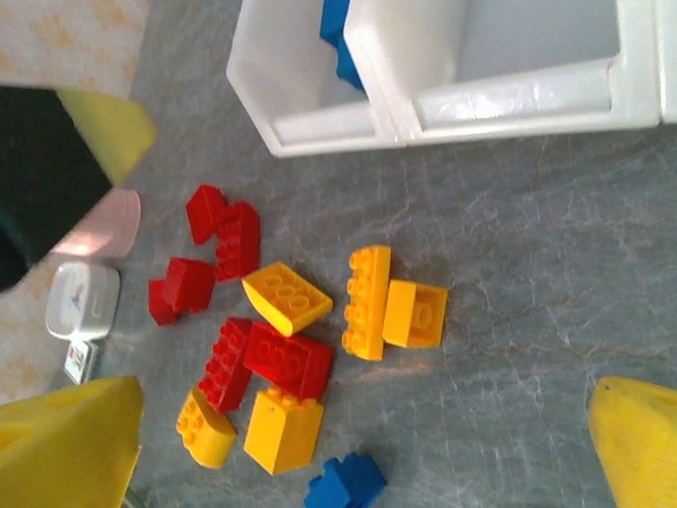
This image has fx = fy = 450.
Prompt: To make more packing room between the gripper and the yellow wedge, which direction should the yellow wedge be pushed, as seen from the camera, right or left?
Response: Left

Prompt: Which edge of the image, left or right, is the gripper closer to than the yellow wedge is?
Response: Right

